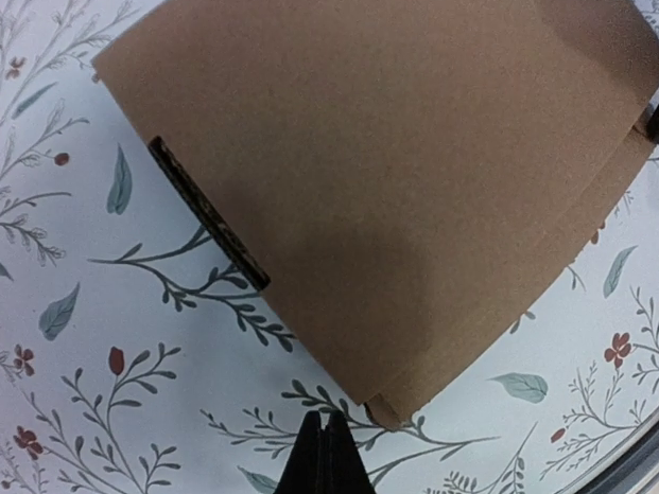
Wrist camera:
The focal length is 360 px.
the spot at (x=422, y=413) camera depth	4.9 inches
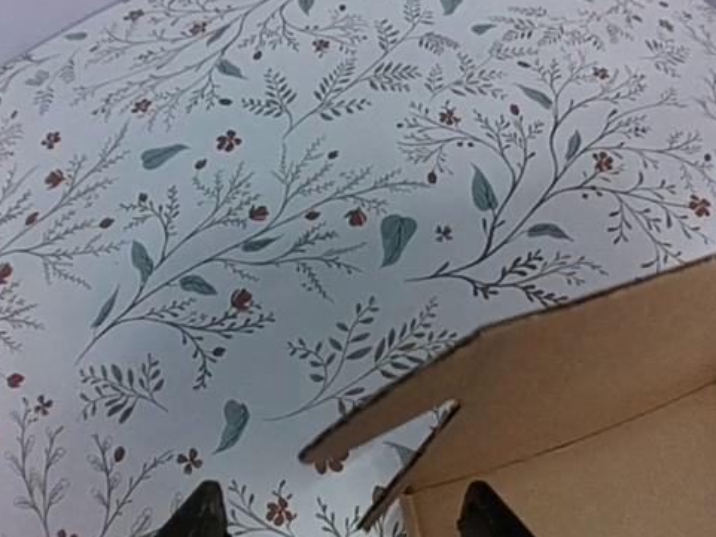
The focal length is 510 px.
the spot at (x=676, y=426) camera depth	8.8 inches
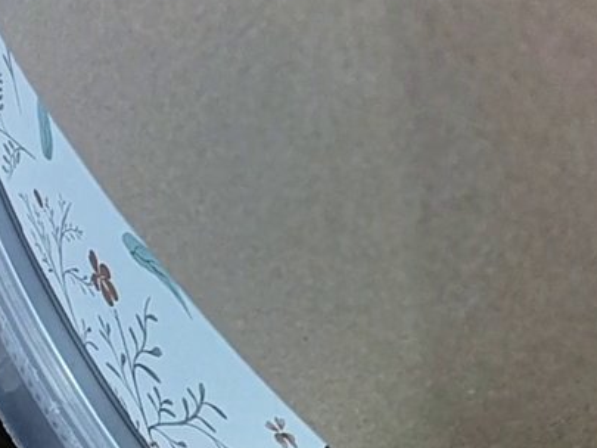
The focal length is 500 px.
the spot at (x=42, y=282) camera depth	9.4 inches
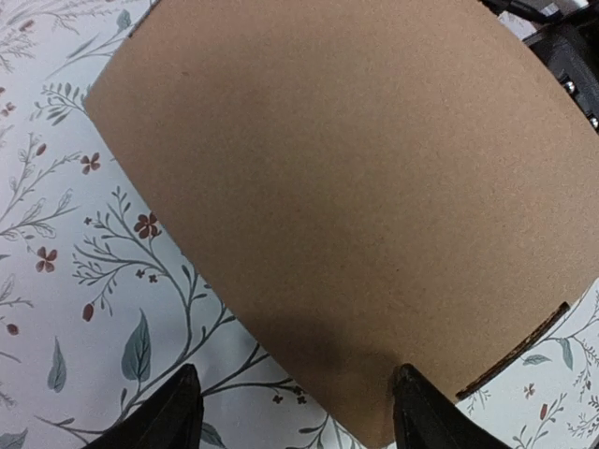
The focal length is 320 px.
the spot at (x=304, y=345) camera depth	4.3 inches
